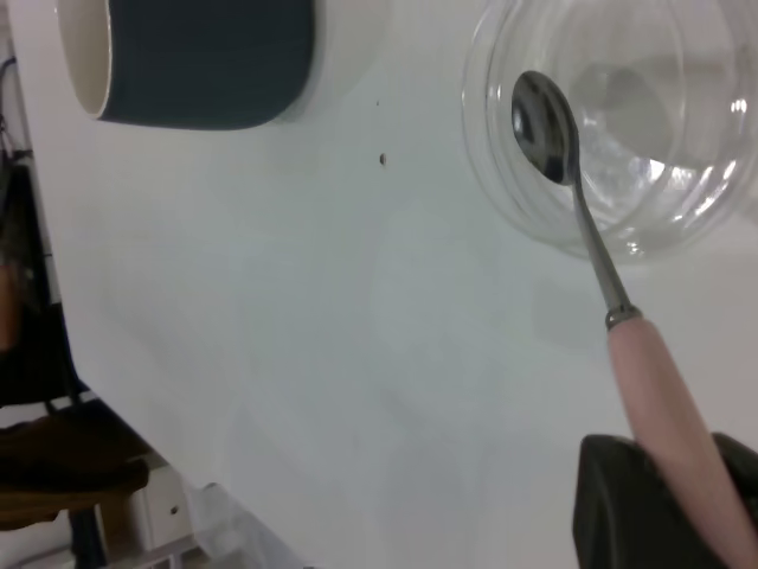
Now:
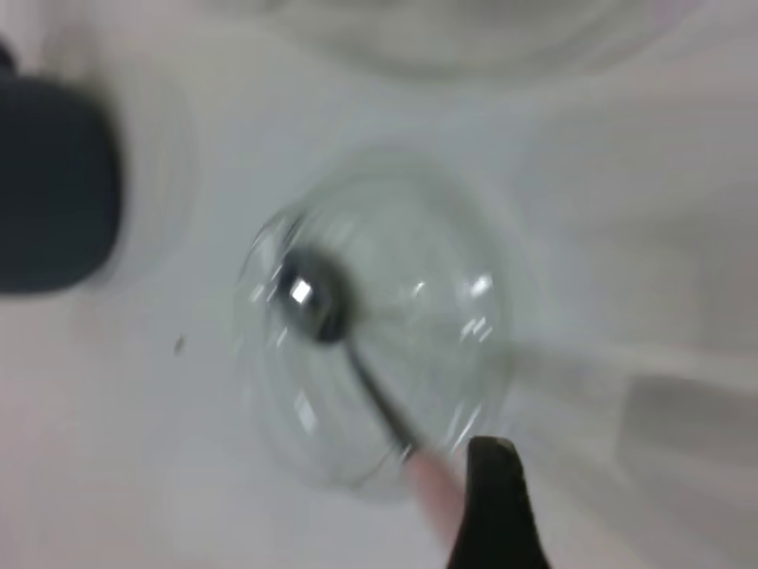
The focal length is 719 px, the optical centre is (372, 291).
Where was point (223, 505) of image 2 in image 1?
[431, 309]
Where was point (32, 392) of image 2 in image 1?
[231, 233]
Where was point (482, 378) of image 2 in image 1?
[737, 133]
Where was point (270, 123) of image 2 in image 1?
out of view
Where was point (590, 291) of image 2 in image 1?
out of view
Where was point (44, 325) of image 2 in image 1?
[239, 167]
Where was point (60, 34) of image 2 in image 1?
out of view
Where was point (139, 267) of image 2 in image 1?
[335, 90]
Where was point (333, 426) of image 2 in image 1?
[553, 213]
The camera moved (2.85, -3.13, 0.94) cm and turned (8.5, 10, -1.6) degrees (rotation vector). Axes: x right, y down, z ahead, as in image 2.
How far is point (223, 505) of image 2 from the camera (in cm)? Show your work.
Same point in image 1: (431, 309)
Lens distortion: small
Without the rotation = (431, 309) rotated by (-8.5, -10, 1.6) degrees = (303, 417)
Disparity in y = 417 - 505 = -88 px
Pixels from centre = 417 - 291 = 126 px
Depth = (focal length * move down - pixels from centre * move ahead) / disparity = (719 * (-3.13) - 126 * 0.94) / (-88) = (-2250.47 - 118.44) / (-88) = -2368.91 / (-88) = 26.9 cm
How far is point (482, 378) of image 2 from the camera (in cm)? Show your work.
Same point in image 1: (737, 133)
Lens distortion: small
Without the rotation = (737, 133) rotated by (-8.5, -10, 1.6) degrees = (588, 257)
Disparity in y = 257 - 378 = -121 px
Pixels from centre = 257 - 291 = -34 px
Depth = (focal length * move down - pixels from centre * move ahead) / disparity = (719 * (-3.13) - (-34) * 0.94) / (-121) = (-2250.47 - (-31.96)) / (-121) = -2218.51 / (-121) = 18.3 cm
